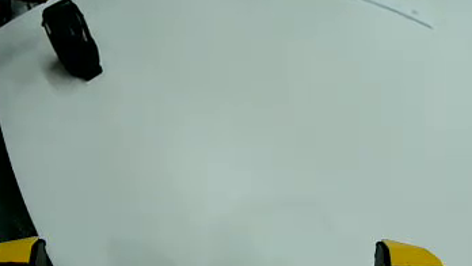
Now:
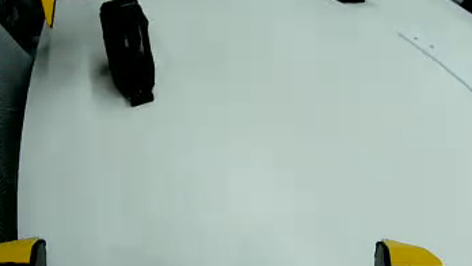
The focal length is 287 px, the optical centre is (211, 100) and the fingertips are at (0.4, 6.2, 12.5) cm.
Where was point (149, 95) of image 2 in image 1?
[98, 68]
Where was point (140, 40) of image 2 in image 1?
[81, 27]
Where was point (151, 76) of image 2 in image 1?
[96, 55]
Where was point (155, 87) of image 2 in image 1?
[101, 63]
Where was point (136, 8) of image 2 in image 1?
[72, 5]
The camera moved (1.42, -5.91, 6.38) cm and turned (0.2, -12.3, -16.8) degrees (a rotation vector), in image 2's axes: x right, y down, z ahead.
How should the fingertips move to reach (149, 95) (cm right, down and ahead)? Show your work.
Same point in image 1: (98, 68)
Lens distortion: too large to triangulate
Estimated depth: about 28.2 cm
Right of the camera = (x - centre x) * depth / focal length = (149 - 211) * 28.2 / 287 = -6.1 cm
Down from the camera = (y - centre y) * depth / focal length = (95 - 100) * 28.2 / 287 = -0.5 cm
From the fingertips = (right, down, depth) - fingertips = (-6.1, -0.5, 28.2) - (0.4, 6.2, 12.5) = (-6.5, -6.7, 15.7) cm
Between the fingers? no
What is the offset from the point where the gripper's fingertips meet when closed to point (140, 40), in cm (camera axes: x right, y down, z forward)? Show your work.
Same point in image 1: (81, 27)
Lens distortion: too large to triangulate
Estimated depth: about 27.2 cm
Right of the camera: about -6.9 cm
Down from the camera: about -6.0 cm
From the fingertips = (right, down, depth) - fingertips = (-6.9, -6.0, 27.2) - (0.4, 6.2, 12.5) = (-7.3, -12.2, 14.7) cm
Between the fingers? no
